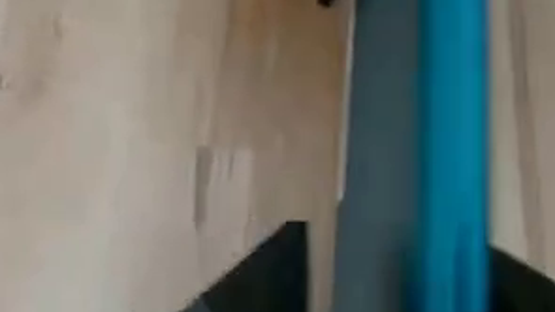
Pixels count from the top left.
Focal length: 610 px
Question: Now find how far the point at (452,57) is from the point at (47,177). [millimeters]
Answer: 149 mm

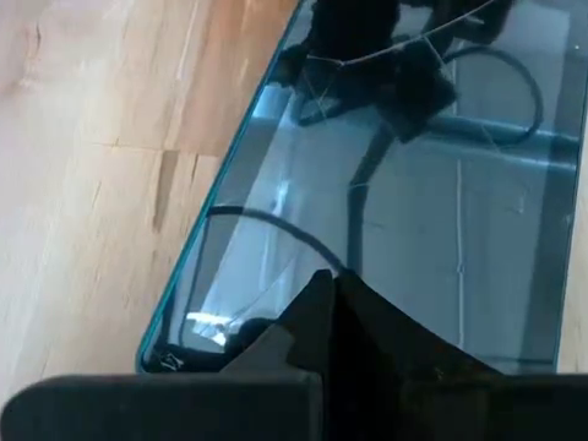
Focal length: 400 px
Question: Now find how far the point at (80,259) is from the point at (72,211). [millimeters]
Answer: 15 mm

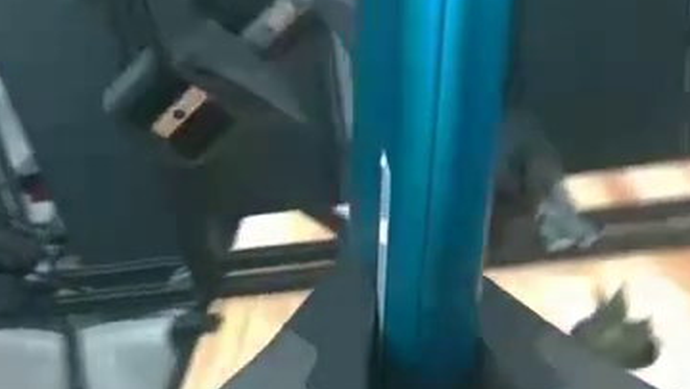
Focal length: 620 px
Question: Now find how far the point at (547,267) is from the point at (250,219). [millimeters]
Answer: 407 mm

